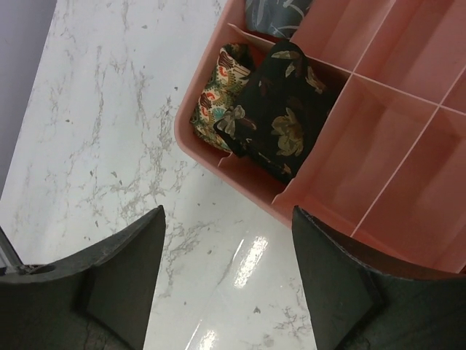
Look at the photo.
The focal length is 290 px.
**How far ahead of the fingertips is the pink tray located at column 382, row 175, measured along the gripper's pointing direction? Report lengths in cm. Answer in JSON.**
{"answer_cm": 8.1}

**Left or right: where is the pink tray relative to the jaws? Answer in JSON.**
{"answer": "right"}

